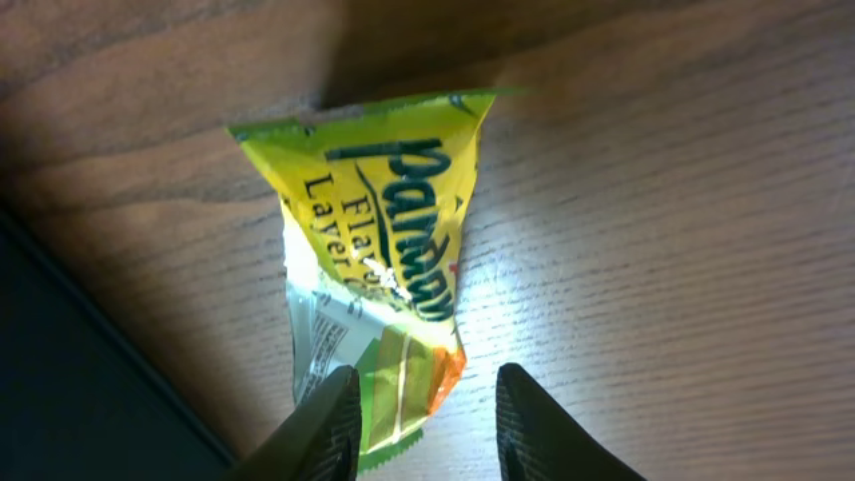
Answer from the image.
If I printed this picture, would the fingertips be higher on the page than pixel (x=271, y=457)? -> Yes.
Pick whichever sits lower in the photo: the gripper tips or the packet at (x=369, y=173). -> The gripper tips are lower in the photo.
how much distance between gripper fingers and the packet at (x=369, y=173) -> The gap is 5.0 centimeters.
